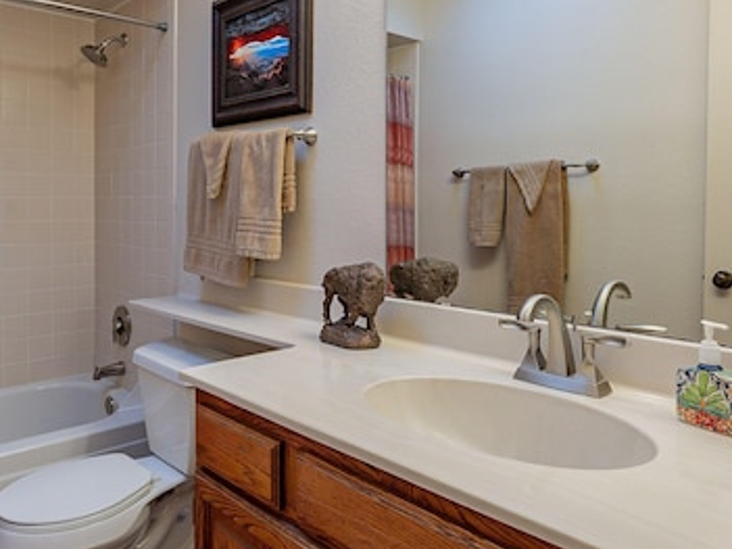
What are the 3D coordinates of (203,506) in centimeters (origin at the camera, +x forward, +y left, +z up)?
(119, 34, -47)

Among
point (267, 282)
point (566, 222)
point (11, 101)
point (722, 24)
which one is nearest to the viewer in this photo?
point (722, 24)

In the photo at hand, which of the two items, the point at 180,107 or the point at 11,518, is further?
the point at 180,107

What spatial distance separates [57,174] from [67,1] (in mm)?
827

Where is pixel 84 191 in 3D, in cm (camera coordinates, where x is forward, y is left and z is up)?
(271, 144, 43)

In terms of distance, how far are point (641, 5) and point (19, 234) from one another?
2620mm

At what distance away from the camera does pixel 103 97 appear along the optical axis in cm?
259

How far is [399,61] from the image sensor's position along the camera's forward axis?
142 cm

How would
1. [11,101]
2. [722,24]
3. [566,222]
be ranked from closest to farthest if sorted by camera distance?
[722,24] < [566,222] < [11,101]

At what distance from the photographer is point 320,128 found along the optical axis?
5.28 ft

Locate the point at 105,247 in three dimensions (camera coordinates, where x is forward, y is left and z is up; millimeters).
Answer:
(2679, 1298, 138)

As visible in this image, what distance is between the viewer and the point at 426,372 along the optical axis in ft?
3.96

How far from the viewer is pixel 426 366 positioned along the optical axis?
1252 millimetres

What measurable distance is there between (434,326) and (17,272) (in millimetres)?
2144

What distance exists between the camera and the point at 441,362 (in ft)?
4.23

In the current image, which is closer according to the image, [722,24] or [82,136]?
[722,24]

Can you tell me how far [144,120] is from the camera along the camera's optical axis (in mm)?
2298

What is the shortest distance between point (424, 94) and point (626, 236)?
57cm

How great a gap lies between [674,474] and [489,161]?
2.40 feet

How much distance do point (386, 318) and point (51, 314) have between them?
6.49 feet

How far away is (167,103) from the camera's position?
2146 mm

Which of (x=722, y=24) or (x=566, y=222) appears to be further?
(x=566, y=222)

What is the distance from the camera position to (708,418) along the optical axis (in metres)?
0.94
